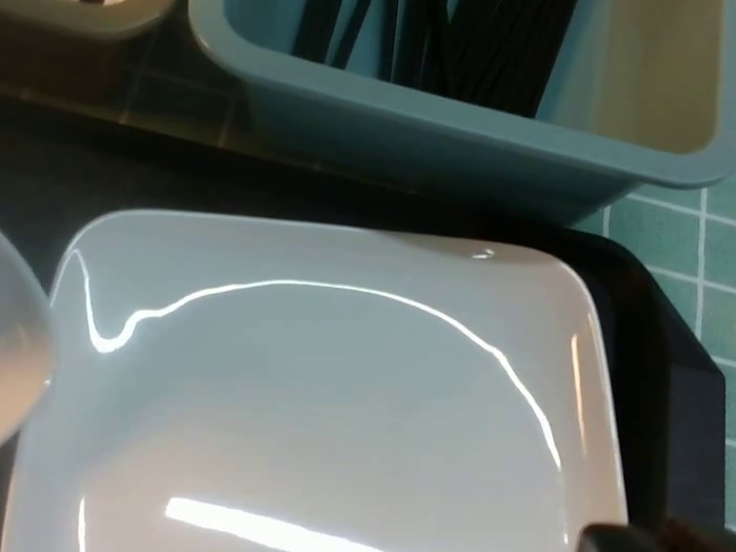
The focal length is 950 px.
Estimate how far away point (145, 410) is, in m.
0.389
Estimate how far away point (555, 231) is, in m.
0.450
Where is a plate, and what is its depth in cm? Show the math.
Position in the image: (320, 472)
Edge pixels: (17, 459), (618, 459)
Size in the image = 618 - 17 = 601 px
Real size ≈ 24.1 cm
Depth = focal length · real size / size in the image = 950 · 24.1 / 601 = 38.1 cm
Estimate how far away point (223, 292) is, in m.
0.413
